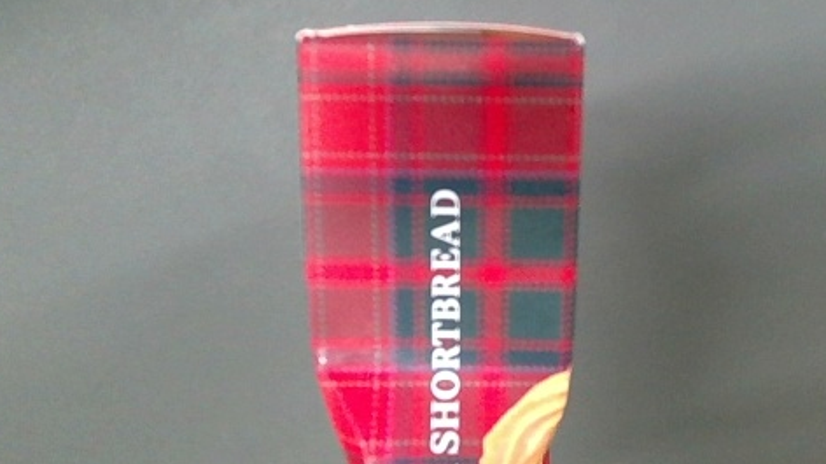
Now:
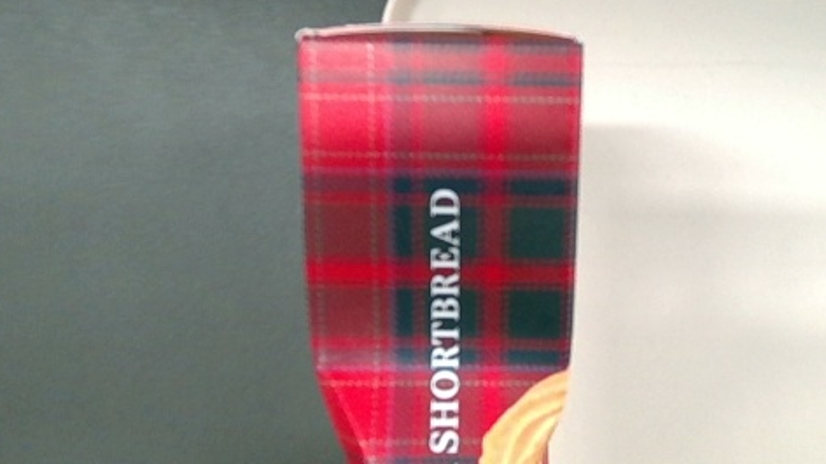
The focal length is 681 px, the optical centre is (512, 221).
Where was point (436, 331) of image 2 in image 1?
moved
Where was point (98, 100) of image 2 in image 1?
out of view
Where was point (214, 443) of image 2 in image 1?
[800, 123]
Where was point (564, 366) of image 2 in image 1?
moved
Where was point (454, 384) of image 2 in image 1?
moved
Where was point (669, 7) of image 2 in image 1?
out of view
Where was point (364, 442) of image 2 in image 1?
moved
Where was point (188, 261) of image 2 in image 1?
out of view
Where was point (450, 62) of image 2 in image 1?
moved
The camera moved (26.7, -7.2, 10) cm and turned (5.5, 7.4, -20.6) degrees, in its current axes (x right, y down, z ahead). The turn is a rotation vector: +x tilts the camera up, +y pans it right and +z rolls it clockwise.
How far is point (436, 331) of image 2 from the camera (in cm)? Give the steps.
Same point in image 1: it moved, so can't triangulate
Estimated depth ≈ 10.6 cm
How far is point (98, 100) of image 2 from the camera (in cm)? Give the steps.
Same point in image 1: out of view, so can't triangulate
Estimated depth ≈ 29.9 cm
